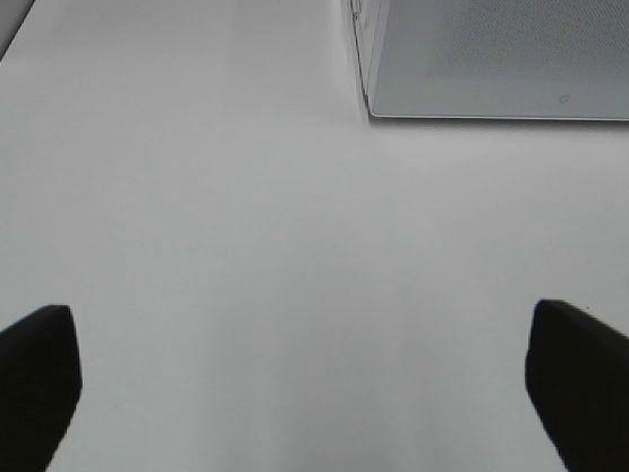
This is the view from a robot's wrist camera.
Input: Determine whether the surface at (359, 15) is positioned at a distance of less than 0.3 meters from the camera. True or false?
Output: False
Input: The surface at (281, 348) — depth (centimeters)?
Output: Approximately 36.9 centimeters
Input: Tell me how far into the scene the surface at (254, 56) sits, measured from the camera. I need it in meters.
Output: Approximately 0.571 meters
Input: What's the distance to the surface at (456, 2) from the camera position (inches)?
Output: Approximately 16.2 inches
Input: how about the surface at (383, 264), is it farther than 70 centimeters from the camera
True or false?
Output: False
